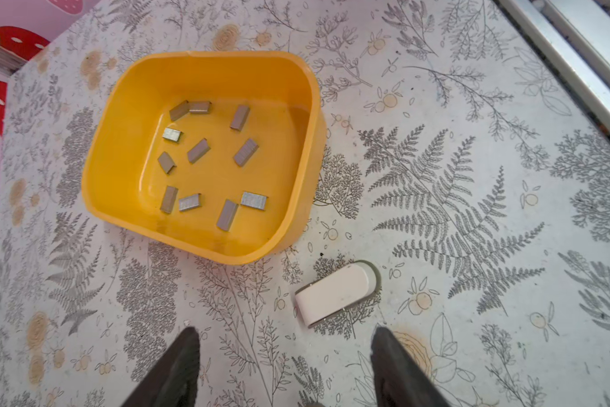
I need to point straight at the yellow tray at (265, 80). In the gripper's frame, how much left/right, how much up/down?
18 millimeters to the left and 29 millimeters up.

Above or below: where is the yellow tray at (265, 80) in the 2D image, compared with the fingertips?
Above.

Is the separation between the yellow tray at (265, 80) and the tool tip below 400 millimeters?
Yes.

